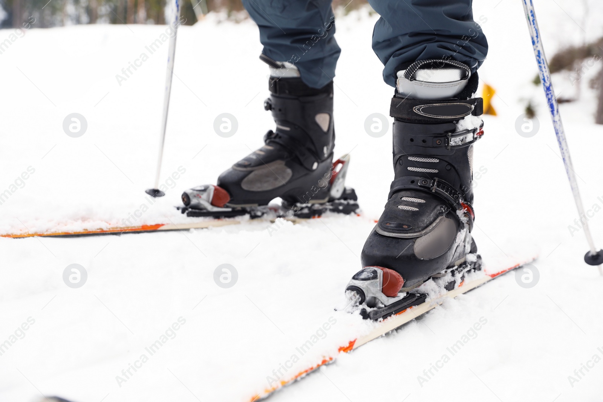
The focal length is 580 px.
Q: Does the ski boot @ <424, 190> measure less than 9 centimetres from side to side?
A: No
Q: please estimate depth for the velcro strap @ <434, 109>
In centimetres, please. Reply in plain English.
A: The velcro strap @ <434, 109> is at a depth of 82 centimetres.
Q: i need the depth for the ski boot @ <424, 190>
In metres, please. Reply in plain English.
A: The ski boot @ <424, 190> appears at a camera distance of 0.84 metres.
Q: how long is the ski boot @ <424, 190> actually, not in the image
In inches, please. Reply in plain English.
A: Based on the photo, the length of the ski boot @ <424, 190> is estimated at 15 inches.
